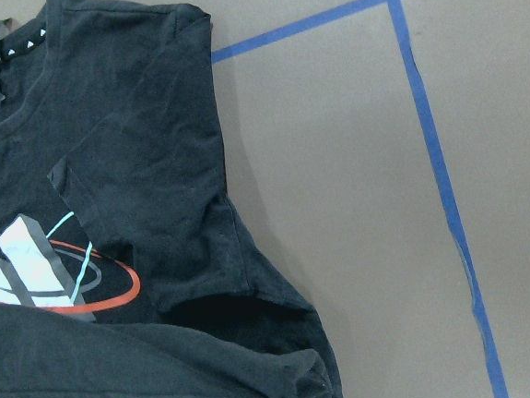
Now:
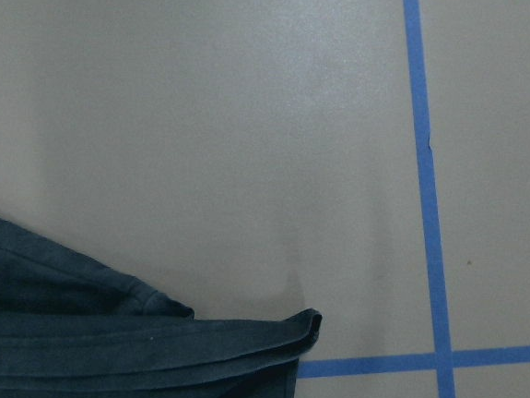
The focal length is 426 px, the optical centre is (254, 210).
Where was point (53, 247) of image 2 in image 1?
[117, 3]
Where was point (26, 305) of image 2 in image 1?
[108, 45]
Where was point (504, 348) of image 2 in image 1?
out of view
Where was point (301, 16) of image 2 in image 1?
out of view
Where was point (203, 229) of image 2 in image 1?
out of view
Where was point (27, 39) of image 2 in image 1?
out of view
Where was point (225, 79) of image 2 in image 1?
out of view
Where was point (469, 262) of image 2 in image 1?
out of view
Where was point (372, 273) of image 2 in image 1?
out of view
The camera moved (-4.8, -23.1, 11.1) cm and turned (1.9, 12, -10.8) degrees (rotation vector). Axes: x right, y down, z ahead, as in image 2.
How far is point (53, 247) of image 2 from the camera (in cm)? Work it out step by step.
Match in image 1: (117, 3)
Lens distortion: small
Corrected for the turn = (117, 3) rotated by (-1.9, -12, 10.8) degrees = (59, -28)
Disparity in y = -28 - 247 = -275 px
Pixels from centre = -28 - 210 = -238 px
Depth = (focal length * move down - pixels from centre * move ahead) / disparity = (426 * (-23.1) - (-238) * 11.1) / (-275) = (-9840.6 - (-2641.8)) / (-275) = -7198.8 / (-275) = 26.2 cm
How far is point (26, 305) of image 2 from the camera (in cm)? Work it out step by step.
Match in image 1: (108, 45)
Lens distortion: small
Corrected for the turn = (108, 45) rotated by (-1.9, -12, 10.8) degrees = (39, 12)
Disparity in y = 12 - 305 = -293 px
Pixels from centre = 12 - 210 = -198 px
Depth = (focal length * move down - pixels from centre * move ahead) / disparity = (426 * (-23.1) - (-198) * 11.1) / (-293) = (-9840.6 - (-2197.8)) / (-293) = -7642.8 / (-293) = 26.1 cm
